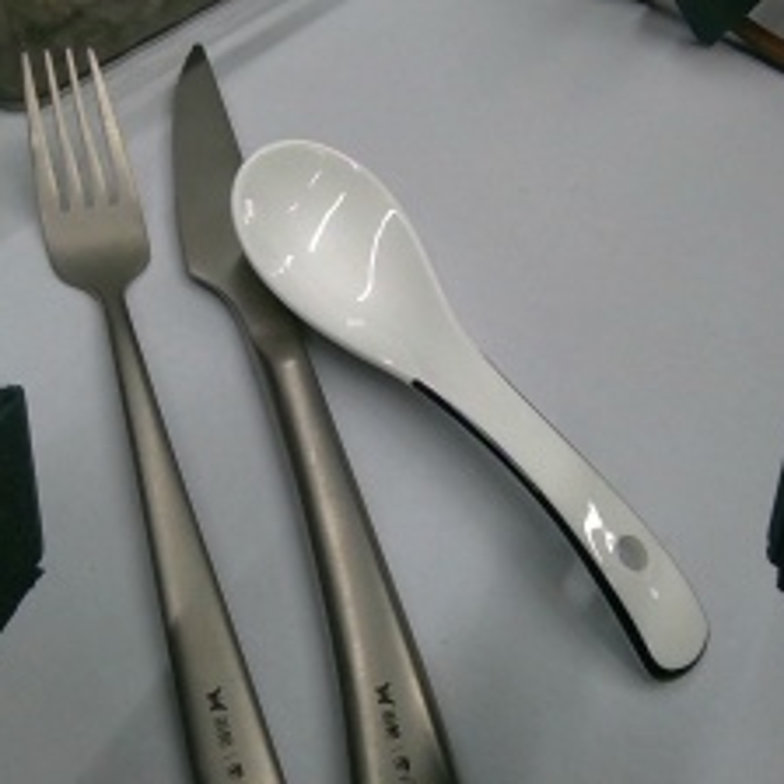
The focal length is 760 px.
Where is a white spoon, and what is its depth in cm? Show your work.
Pixel: (334, 250)
Edge pixels: (249, 159), (705, 619)
Apparent size = √((705 − 249)² + (619 − 159)²) = 648 px
Real size ≈ 13.1 cm
Depth = focal length × real size ÷ apparent size = 760 × 13.1 ÷ 648 = 15.4 cm
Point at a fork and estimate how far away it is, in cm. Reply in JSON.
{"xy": [96, 239], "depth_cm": 18.0}
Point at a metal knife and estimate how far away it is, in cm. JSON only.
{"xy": [393, 729], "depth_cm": 11.7}
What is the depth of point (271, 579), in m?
0.136
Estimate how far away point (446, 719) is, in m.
0.124
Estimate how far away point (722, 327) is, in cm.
19.0
